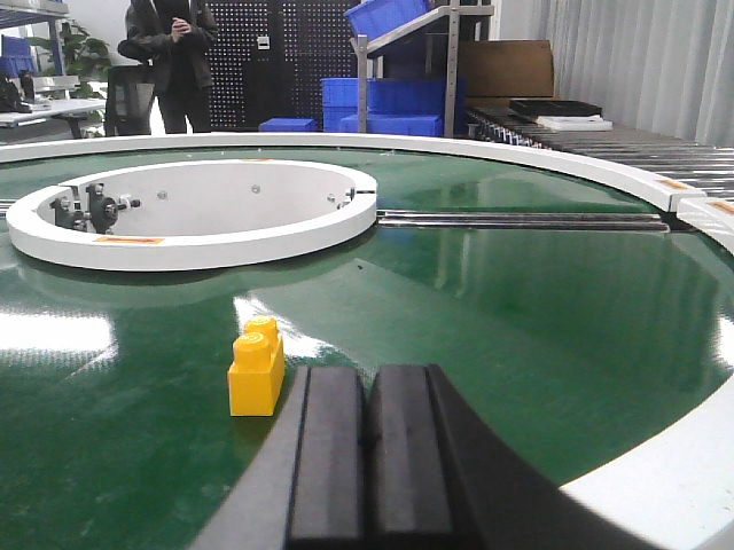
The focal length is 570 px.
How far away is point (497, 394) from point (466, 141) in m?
1.251

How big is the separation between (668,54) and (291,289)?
2389 mm

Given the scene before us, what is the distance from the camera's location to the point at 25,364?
49.6 cm

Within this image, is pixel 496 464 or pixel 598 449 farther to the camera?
pixel 598 449

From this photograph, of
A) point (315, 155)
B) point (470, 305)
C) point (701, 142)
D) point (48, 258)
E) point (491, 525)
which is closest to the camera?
point (491, 525)

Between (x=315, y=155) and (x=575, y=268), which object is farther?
(x=315, y=155)

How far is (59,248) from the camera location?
714 millimetres

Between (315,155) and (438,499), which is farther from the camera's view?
(315,155)

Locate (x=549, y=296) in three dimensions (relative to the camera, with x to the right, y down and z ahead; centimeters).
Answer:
(20.3, 4.2, 63.9)

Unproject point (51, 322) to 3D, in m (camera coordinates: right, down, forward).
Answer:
(-0.320, 0.065, 0.580)

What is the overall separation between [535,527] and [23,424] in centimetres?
44.1

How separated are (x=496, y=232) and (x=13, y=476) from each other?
27.26 inches

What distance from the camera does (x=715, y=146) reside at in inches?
84.42

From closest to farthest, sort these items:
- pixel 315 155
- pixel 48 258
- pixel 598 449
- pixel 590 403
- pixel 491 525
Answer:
pixel 491 525 < pixel 598 449 < pixel 590 403 < pixel 48 258 < pixel 315 155

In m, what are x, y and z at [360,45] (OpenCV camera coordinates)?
(-0.032, -0.915, 2.450)

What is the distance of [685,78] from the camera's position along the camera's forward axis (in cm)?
231.6

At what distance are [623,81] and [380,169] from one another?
2.059 meters

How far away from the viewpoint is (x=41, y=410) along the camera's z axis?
43.0 centimetres

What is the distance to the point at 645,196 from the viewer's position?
1050 mm

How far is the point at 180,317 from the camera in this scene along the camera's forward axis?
0.587m

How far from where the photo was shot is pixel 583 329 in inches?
22.11

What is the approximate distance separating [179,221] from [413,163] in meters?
0.602

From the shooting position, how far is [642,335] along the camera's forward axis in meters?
0.550
